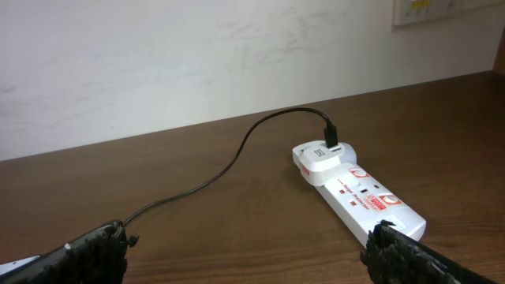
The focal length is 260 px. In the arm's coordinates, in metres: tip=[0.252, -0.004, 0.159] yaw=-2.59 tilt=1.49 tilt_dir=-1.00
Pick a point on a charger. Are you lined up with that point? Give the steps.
Charger: pixel (325, 154)
Where the gripper would land if it went straight down: below the picture
Gap right in the picture ≈ 0.074 m
Gap up in the picture ≈ 0.215 m
Picture right, in the arm's axes = (cos(yaw), sin(yaw)) = (cos(-2.59), sin(-2.59)) = (-0.852, -0.524)
Picture up, in the arm's axes = (-sin(yaw), cos(yaw)) = (0.524, -0.852)
Move = gap right × picture right + gap up × picture up = 0.074 × (-0.852, -0.524) + 0.215 × (0.524, -0.852) = (0.050, -0.222) m
Target = tip + move = (0.252, -0.004) + (0.050, -0.222) = (0.302, -0.226) m
Distance to move = √(0.050² + (-0.222)²) = 0.228 m
Lined up (within 0.02 m)? 0.228 ≥ 0.02, so no
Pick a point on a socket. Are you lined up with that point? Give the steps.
Socket: pixel (359, 193)
Where the gripper would land if it went straight down: below the picture
Gap right in the picture ≈ 0.100 m
Gap up in the picture ≈ 0.169 m
Picture right, in the arm's axes = (cos(yaw), sin(yaw)) = (cos(-2.59), sin(-2.59)) = (-0.852, -0.524)
Picture up, in the arm's axes = (-sin(yaw), cos(yaw)) = (0.524, -0.852)
Move = gap right × picture right + gap up × picture up = 0.100 × (-0.852, -0.524) + 0.169 × (0.524, -0.852) = (0.003, -0.196) m
Target = tip + move = (0.252, -0.004) + (0.003, -0.196) = (0.255, -0.200) m
Distance to move = √(0.003² + (-0.196)²) = 0.196 m
Lined up (within 0.02 m)? 0.196 ≥ 0.02, so no
